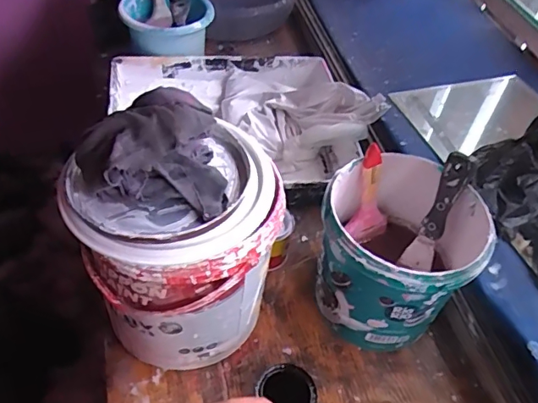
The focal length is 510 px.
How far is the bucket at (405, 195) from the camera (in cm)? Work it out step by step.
Opposite edges: (390, 152), (390, 351)
True size ≈ 21.7 cm
Apparent size = 351 - 152 = 199 px
Distance = focal length · true size / apparent size = 510 · 21.7 / 199 = 55.6 cm
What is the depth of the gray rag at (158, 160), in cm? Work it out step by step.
Opposite edges: (75, 153), (211, 154)
True size ≈ 10.9 cm
Apparent size = √((211 - 75)² + (154 - 153)²) = 136 px
Distance = focal length · true size / apparent size = 510 · 10.9 / 136 = 40.9 cm
